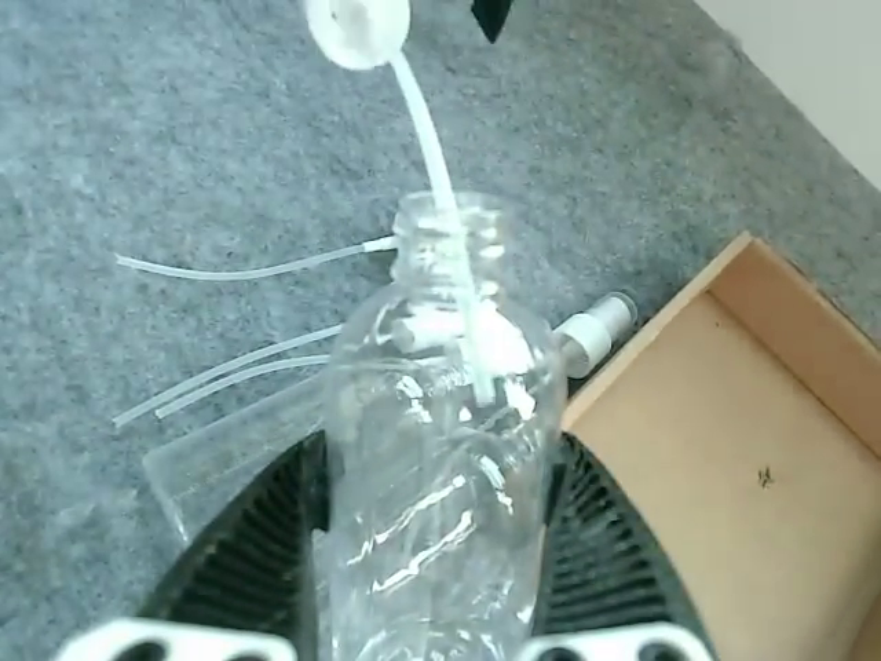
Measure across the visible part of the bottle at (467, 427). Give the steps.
Actual size: about 4.7 cm
Endpoints: (326, 425), (560, 429)
Size in the image = sqrt((560 - 326)^2 + (429 - 425)^2) = 234 px
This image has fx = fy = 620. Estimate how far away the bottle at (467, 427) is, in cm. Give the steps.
Depth = focal length * actual size / size in the image = 620 * 4.7 / 234 = 12.5 cm
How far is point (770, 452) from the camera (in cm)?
27.3
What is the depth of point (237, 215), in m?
0.253
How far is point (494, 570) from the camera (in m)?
0.123
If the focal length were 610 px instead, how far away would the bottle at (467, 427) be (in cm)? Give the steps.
Depth = focal length * actual size / size in the image = 610 * 4.7 / 234 = 12.3 cm
